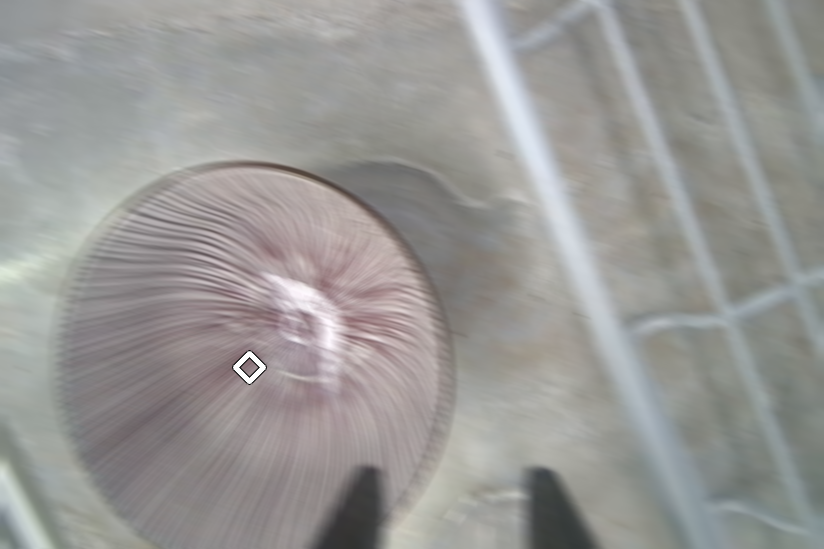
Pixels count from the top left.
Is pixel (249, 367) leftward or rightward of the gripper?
left
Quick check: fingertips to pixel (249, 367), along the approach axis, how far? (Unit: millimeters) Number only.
72
